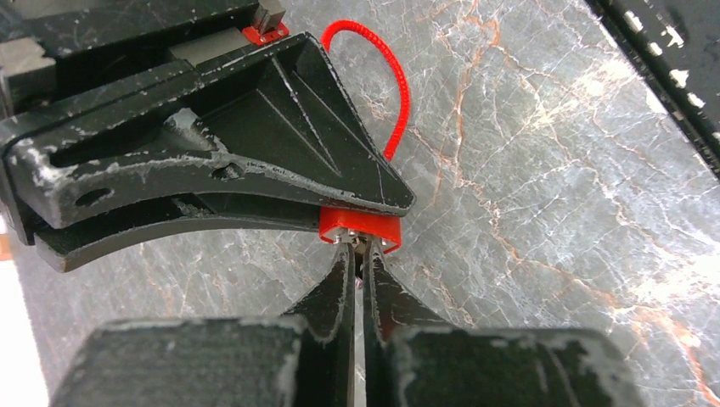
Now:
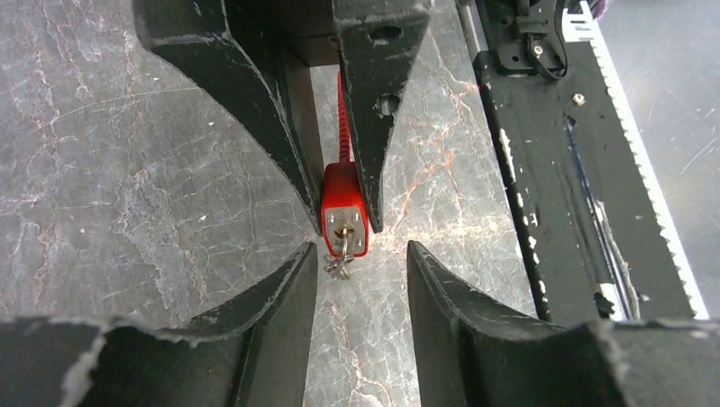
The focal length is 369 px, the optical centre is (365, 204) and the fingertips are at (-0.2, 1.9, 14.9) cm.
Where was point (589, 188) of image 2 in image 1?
out of view
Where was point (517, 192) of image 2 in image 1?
[625, 12]
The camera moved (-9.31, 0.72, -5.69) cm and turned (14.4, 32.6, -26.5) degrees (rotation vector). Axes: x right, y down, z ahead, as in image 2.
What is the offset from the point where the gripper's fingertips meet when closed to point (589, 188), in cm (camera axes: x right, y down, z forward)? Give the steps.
Same point in image 1: out of view, so can't triangulate
Estimated depth ≈ 29.1 cm
Right of the camera ≈ 17.9 cm
Down from the camera ≈ -1.3 cm
Offset = (right, down, depth) − fingertips = (17.9, -1.3, 29.1) − (-0.2, 1.9, 14.9) = (18.1, -3.2, 14.2) cm
Between the fingers? no
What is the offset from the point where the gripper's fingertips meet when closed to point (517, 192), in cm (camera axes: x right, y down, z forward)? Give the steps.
Same point in image 1: (625, 12)
Lens distortion: small
With the camera's turn undone = (625, 12) rotated by (-14.4, -32.6, 26.5) degrees = (403, 202)
Parallax in x = 403 − 517 = -114 px
Pixels from centre = 403 − 365 = 38 px
Depth = (focal length × move right − pixels from centre × move ahead) ÷ parallax = (369 × (-9.31) − 38 × (-5.69)) ÷ (-114) = (-3435.39 − (-216.22)) ÷ (-114) = -3219.17 ÷ (-114) = 28.2 cm
Right of the camera = (x − centre x) × depth ÷ focal length = (517 − 365) × 28.2 ÷ 369 = 11.6 cm
Down from the camera = (y − centre y) × depth ÷ focal length = (192 − 204) × 28.2 ÷ 369 = -0.9 cm
Offset = (right, down, depth) − fingertips = (11.6, -0.9, 28.2) − (-0.2, 1.9, 14.9) = (11.8, -2.8, 13.3) cm
Between the fingers? no
